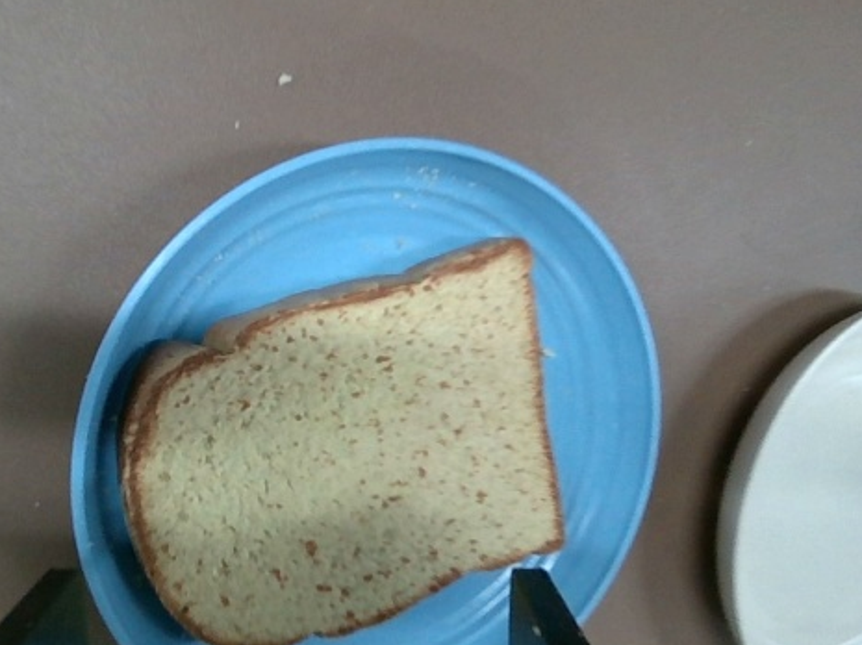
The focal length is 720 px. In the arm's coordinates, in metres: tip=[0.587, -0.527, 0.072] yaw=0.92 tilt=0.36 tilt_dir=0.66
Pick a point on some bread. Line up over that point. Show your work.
Bread: pixel (349, 443)
Where the gripper would land: (253, 498)
Gap right in the image ≈ 0.030 m
Gap up in the image ≈ 0.012 m
Image right, in the arm's axes = (cos(yaw), sin(yaw)) = (cos(0.92), sin(0.92)) = (0.606, 0.796)
Image up, in the arm's axes = (-sin(yaw), cos(yaw)) = (-0.796, 0.606)
Move = gap right × image right + gap up × image up = 0.030 × (0.606, 0.796) + 0.012 × (-0.796, 0.606) = (0.009, 0.031) m
Goal = tip + move = (0.587, -0.527) + (0.009, 0.031) = (0.596, -0.496) m
Distance to move = √(0.009² + 0.031²) = 0.032 m
Lined up before moving (within 0.02 m)? 0.032 ≥ 0.02, so no
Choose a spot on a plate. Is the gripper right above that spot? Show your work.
Plate: pixel (358, 202)
Where the gripper would land: (253, 498)
Gap right in the image ≈ 0.041 m
Gap up in the image ≈ 0.084 m
Image right, in the arm's axes = (cos(yaw), sin(yaw)) = (cos(0.92), sin(0.92)) = (0.606, 0.796)
Image up, in the arm's axes = (-sin(yaw), cos(yaw)) = (-0.796, 0.606)
Move = gap right × image right + gap up × image up = 0.041 × (0.606, 0.796) + 0.084 × (-0.796, 0.606) = (-0.042, 0.084) m
Goal = tip + move = (0.587, -0.527) + (-0.042, 0.084) = (0.545, -0.443) m
Distance to move = √((-0.042)² + 0.084²) = 0.094 m
Lined up (within 0.02 m)? 0.094 ≥ 0.02, so no
